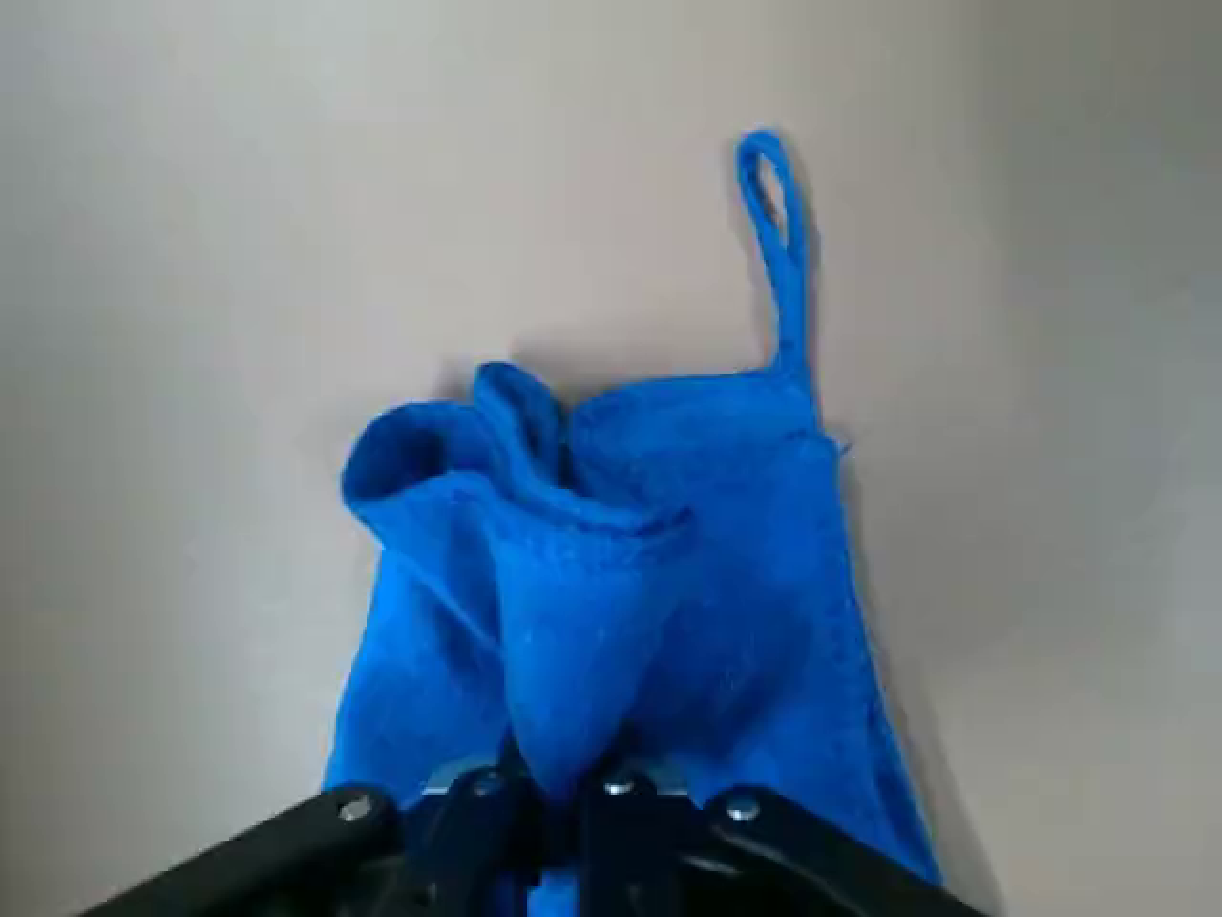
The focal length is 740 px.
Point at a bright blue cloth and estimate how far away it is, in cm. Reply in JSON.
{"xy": [625, 562], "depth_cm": 13.5}
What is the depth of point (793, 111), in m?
0.145
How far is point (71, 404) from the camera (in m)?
0.180
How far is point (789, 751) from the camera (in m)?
0.149
